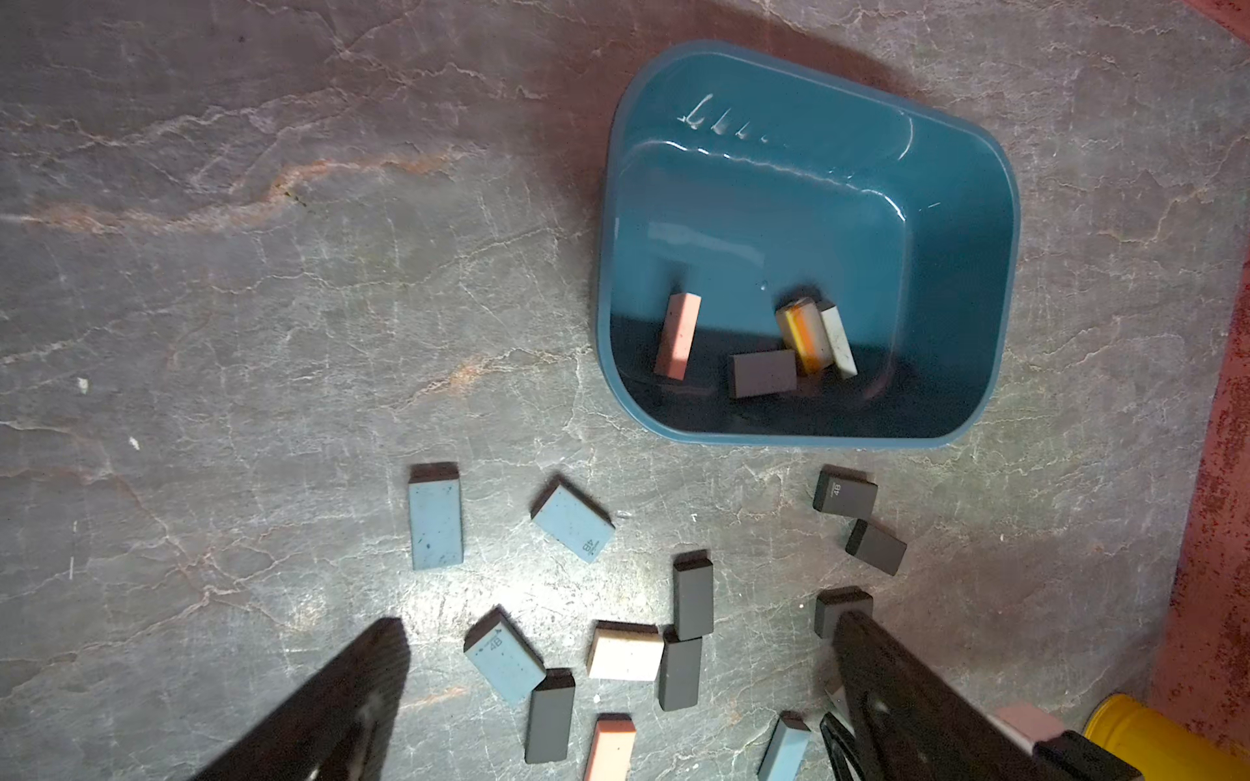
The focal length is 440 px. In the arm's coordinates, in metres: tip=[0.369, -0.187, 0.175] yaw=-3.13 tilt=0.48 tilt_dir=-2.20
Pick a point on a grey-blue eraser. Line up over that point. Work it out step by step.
Grey-blue eraser: at (566, 516)
Where the gripper would land: (534, 456)
Offset right in the picture ≈ 0.017 m
Offset up in the picture ≈ -0.031 m
Picture right, in the arm's axes = (cos(yaw), sin(yaw)) = (cos(-3.13), sin(-3.13)) = (-1.000, -0.012)
Picture up, in the arm's axes = (-sin(yaw), cos(yaw)) = (0.012, -1.000)
Move = offset right × picture right + offset up × picture up = 0.017 × (-1.000, -0.012) + (-0.031) × (0.012, -1.000) = (-0.017, 0.031) m
New position = tip + move = (0.369, -0.187) + (-0.017, 0.031) = (0.352, -0.156) m
Length of the move = √((-0.017)² + 0.031²) = 0.035 m
Lined up already (within 0.02 m)? 0.035 ≥ 0.02, so no
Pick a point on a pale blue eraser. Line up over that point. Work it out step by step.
Pale blue eraser: at (431, 494)
Where the gripper would land: (534, 456)
Offset right in the picture ≈ -0.053 m
Offset up in the picture ≈ -0.012 m
Picture right, in the arm's axes = (cos(yaw), sin(yaw)) = (cos(-3.13), sin(-3.13)) = (-1.000, -0.012)
Picture up, in the arm's axes = (-sin(yaw), cos(yaw)) = (0.012, -1.000)
Move = offset right × picture right + offset up × picture up = -0.053 × (-1.000, -0.012) + (-0.012) × (0.012, -1.000) = (0.053, 0.013) m
New position = tip + move = (0.369, -0.187) + (0.053, 0.013) = (0.422, -0.174) m
Length of the move = √(0.053² + 0.013²) = 0.055 m
Lined up already (within 0.02 m)? 0.055 ≥ 0.02, so no
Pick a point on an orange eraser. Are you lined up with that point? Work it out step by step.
Orange eraser: at (683, 302)
Where the gripper would land: (534, 456)
Offset right in the picture ≈ 0.078 m
Offset up in the picture ≈ 0.081 m
Picture right, in the arm's axes = (cos(yaw), sin(yaw)) = (cos(-3.13), sin(-3.13)) = (-1.000, -0.012)
Picture up, in the arm's axes = (-sin(yaw), cos(yaw)) = (0.012, -1.000)
Move = offset right × picture right + offset up × picture up = 0.078 × (-1.000, -0.012) + 0.081 × (0.012, -1.000) = (-0.077, -0.082) m
New position = tip + move = (0.369, -0.187) + (-0.077, -0.082) = (0.292, -0.269) m
Length of the move = √((-0.077)² + (-0.082)²) = 0.112 m
Lined up (within 0.02 m)? 0.112 ≥ 0.02, so no
